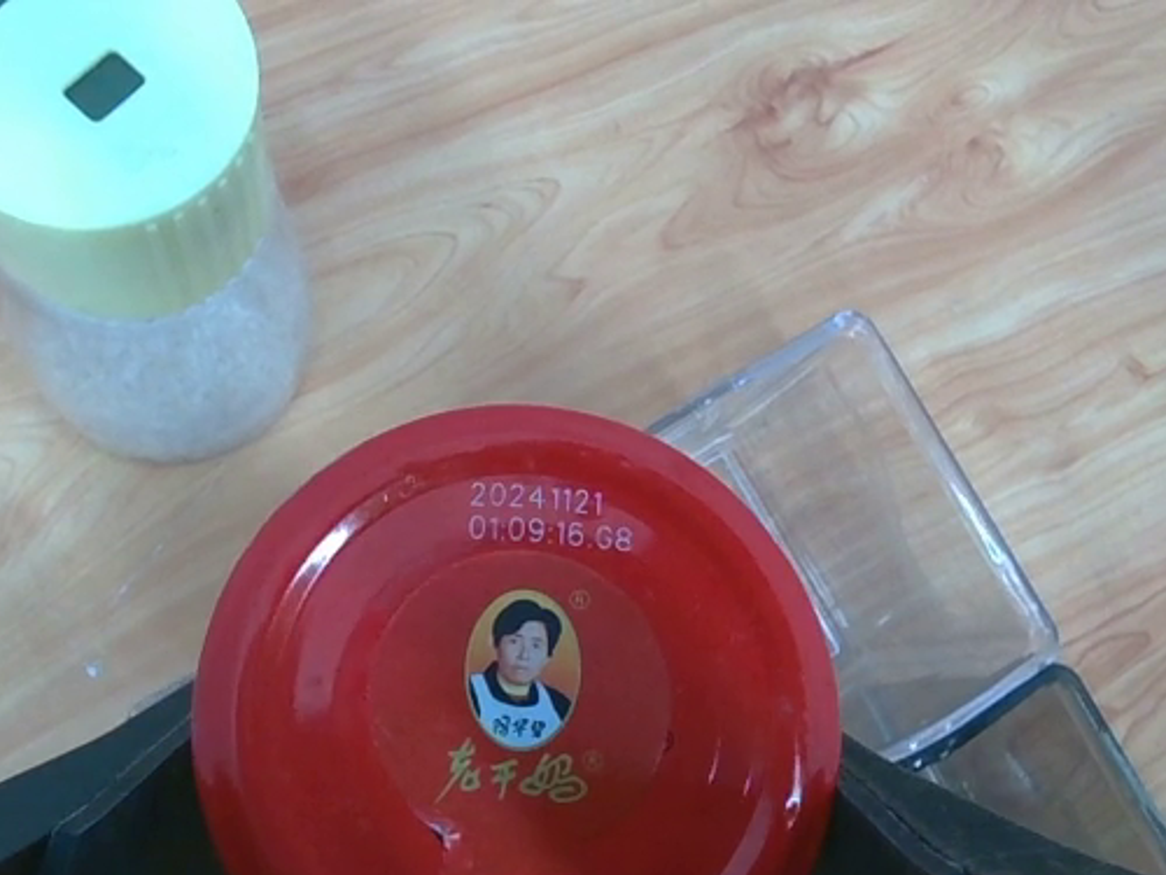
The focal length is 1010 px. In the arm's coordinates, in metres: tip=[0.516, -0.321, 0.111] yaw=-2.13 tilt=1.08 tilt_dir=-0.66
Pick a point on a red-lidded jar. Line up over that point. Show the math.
Red-lidded jar: pixel (516, 703)
Spot straight below the gripper: (498, 695)
Error right in the image ≈ -0.007 m
Error up in the image ≈ -0.004 m
Image right, in the arm's axes = (cos(yaw), sin(yaw)) = (cos(-2.13), sin(-2.13)) = (-0.531, -0.848)
Image up, in the arm's axes = (-sin(yaw), cos(yaw)) = (0.848, -0.531)
Move = error right × image right + error up × image up = -0.007 × (-0.531, -0.848) + (-0.004) × (0.848, -0.531) = (0.000, 0.008) m
Goal = tip + move = (0.516, -0.321) + (0.000, 0.008) = (0.516, -0.313) m
Distance to move = √(0.000² + 0.008²) = 0.008 m
Lined up before moving (within 0.02 m)? 0.008 < 0.02, so yes
